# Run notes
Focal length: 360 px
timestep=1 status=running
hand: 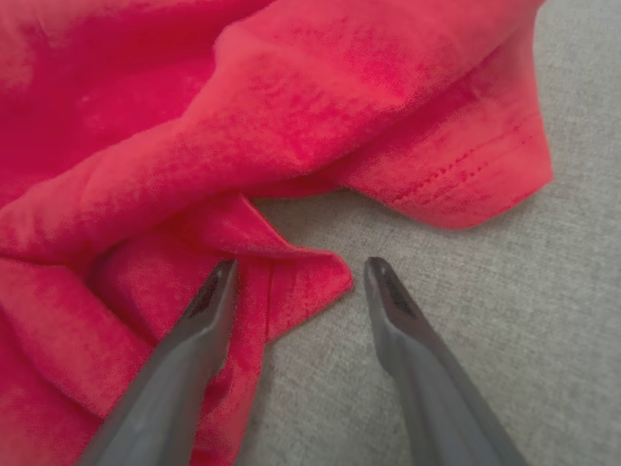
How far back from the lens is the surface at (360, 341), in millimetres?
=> 99mm
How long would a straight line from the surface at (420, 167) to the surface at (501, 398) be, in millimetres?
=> 62mm
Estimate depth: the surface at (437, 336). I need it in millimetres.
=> 79mm
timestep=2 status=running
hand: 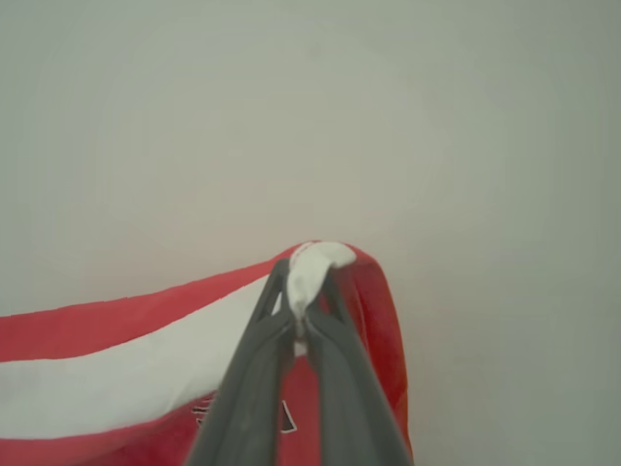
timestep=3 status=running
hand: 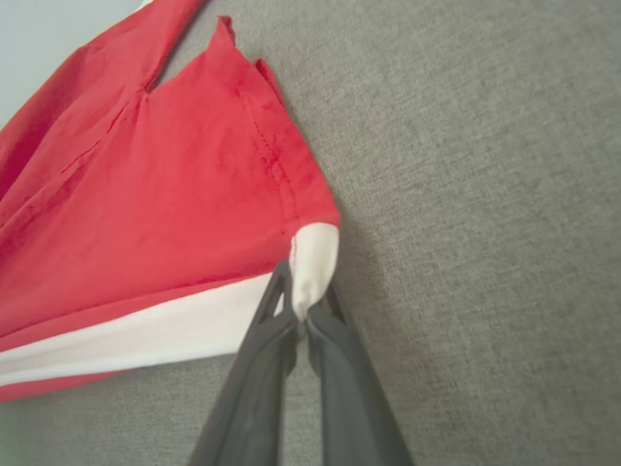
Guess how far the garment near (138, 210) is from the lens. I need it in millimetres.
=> 187mm
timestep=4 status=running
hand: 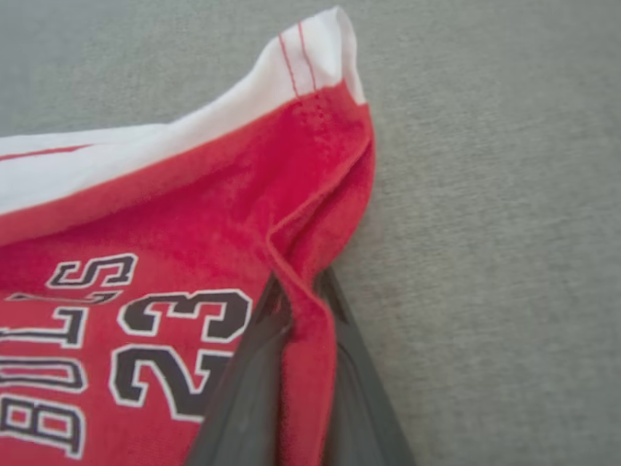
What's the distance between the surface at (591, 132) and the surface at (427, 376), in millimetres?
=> 99mm
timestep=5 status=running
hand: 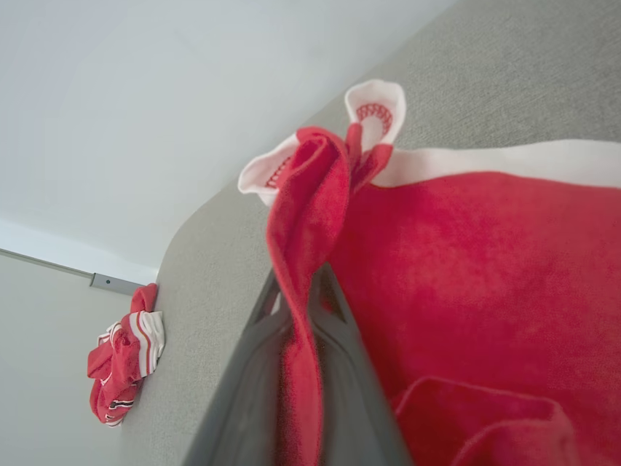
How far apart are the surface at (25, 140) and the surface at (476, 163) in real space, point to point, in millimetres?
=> 864mm
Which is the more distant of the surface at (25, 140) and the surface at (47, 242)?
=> the surface at (47, 242)
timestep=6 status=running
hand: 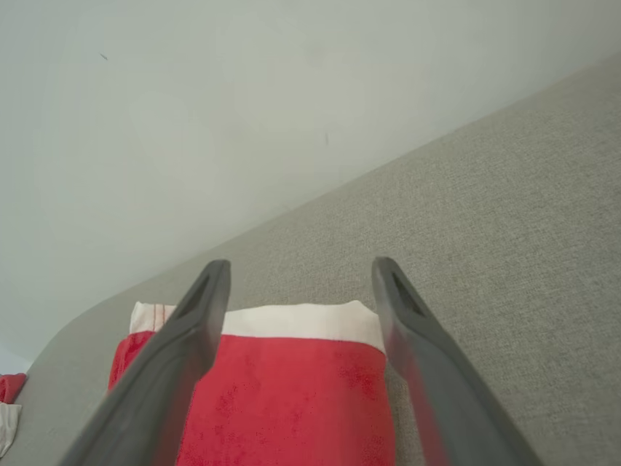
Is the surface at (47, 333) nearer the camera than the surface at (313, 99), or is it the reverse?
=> the surface at (313, 99)
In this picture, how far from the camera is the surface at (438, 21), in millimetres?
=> 419mm
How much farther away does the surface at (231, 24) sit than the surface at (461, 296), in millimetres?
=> 254mm
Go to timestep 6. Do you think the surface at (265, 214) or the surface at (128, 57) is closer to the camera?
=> the surface at (128, 57)
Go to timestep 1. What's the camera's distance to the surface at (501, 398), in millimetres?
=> 81mm
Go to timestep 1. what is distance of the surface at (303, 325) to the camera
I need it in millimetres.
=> 108mm
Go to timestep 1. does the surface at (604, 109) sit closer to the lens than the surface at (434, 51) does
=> no
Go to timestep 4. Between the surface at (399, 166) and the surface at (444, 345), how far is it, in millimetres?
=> 59mm
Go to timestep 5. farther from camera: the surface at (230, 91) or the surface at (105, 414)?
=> the surface at (230, 91)
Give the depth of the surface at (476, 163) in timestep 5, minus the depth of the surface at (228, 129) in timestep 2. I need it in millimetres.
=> -49mm
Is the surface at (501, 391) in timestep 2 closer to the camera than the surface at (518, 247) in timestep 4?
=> no
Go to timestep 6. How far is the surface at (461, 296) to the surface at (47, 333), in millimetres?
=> 1112mm
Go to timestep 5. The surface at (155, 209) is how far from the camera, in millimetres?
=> 893mm
